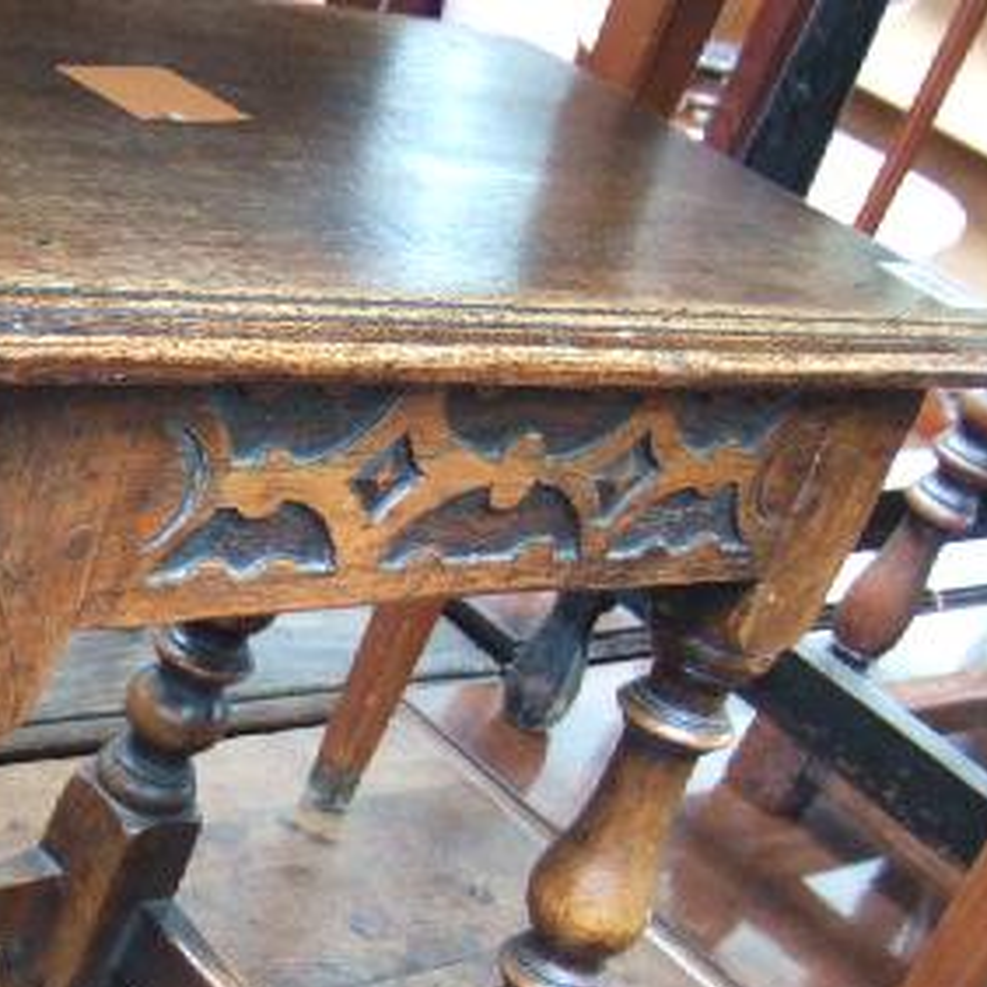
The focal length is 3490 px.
Of the spot at pixel (x=197, y=666) and the spot at pixel (x=106, y=400), the more distant from the viewpoint is the spot at pixel (x=197, y=666).
Measured point to point, the carved edge molding located at (x=481, y=484) and the spot at pixel (x=673, y=747) are 0.18 metres apart.
The actual distance between the spot at pixel (x=106, y=400) and the spot at pixel (x=159, y=715) is close to 0.45 metres.
From the viewpoint of this photo, the carved edge molding located at (x=481, y=484) is 1.06 metres away.
The distance between the camera and the spot at pixel (x=159, y=715) comes out to 1.40 metres.
